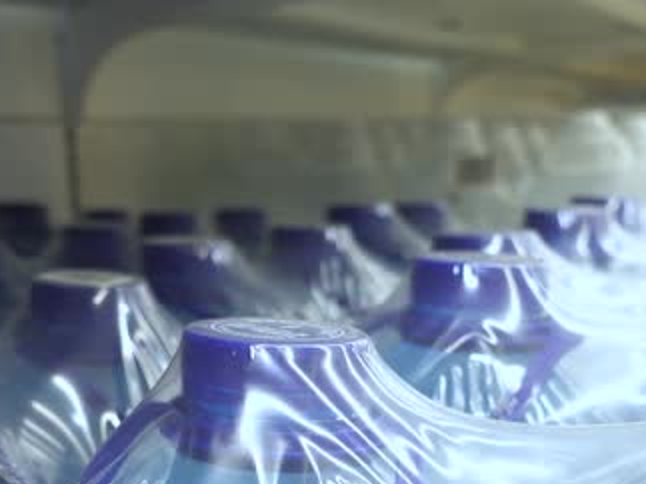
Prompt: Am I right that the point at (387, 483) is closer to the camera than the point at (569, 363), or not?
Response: yep

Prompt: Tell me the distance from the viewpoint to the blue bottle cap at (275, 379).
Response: 36.6 centimeters

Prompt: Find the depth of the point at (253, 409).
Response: 36.6 centimeters

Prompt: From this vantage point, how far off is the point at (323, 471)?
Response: 37.1 centimeters

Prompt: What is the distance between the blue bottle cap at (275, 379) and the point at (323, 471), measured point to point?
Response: 2.8 centimeters

